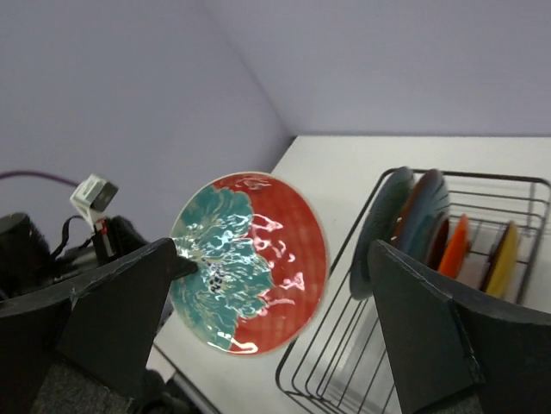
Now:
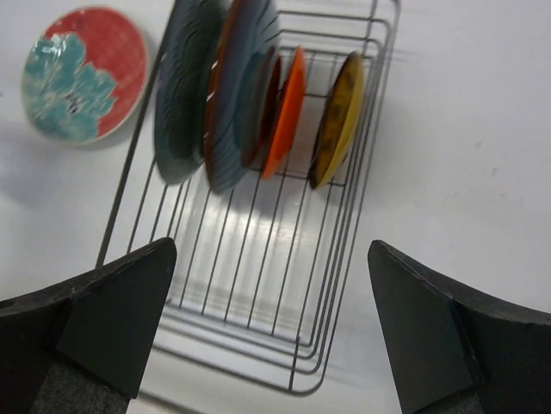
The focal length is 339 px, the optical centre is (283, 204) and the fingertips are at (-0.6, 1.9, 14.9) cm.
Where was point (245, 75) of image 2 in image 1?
[418, 229]
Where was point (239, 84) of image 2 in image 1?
[414, 234]
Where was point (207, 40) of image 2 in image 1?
[397, 205]
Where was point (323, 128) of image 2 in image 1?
[485, 280]
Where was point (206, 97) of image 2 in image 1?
[390, 238]
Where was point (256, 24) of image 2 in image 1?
[431, 198]
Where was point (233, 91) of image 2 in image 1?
[409, 238]
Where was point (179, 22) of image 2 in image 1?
[383, 192]
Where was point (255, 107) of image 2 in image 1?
[424, 250]
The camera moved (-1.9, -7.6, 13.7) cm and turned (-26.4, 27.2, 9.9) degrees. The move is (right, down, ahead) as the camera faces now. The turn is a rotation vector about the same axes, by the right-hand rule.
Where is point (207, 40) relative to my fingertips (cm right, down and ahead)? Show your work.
Same point in image 1: (397, 205)
Lens distortion: small
Without the rotation = (397, 205) rotated by (26.4, -27.2, -9.9) degrees = (216, 31)
Disparity in x = 216 - 207 = 9 px, too small to triangulate
Depth by eye ~ 27.7 cm
Right of the camera = (x - centre x) * depth / focal length = (207 - 283) * 27.7 / 339 = -6.2 cm
Down from the camera = (y - centre y) * depth / focal length = (40 - 204) * 27.7 / 339 = -13.4 cm
Offset = (right, down, depth) - fingertips = (-6.2, -13.4, 27.7) - (-0.6, 1.9, 14.9) = (-5.6, -15.3, 12.8) cm
Between the fingers? no
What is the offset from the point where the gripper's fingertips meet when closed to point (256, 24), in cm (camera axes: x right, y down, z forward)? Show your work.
Same point in image 1: (431, 198)
Lens distortion: small
Without the rotation = (431, 198) rotated by (26.4, -27.2, -9.9) degrees = (249, 21)
Disparity in x = 249 - 256 = -7 px, too small to triangulate
Depth by eye ~ 26.9 cm
Right of the camera = (x - centre x) * depth / focal length = (256 - 283) * 26.9 / 339 = -2.1 cm
Down from the camera = (y - centre y) * depth / focal length = (24 - 204) * 26.9 / 339 = -14.3 cm
Offset = (right, down, depth) - fingertips = (-2.1, -14.3, 26.9) - (-0.6, 1.9, 14.9) = (-1.5, -16.2, 12.0) cm
Between the fingers? no
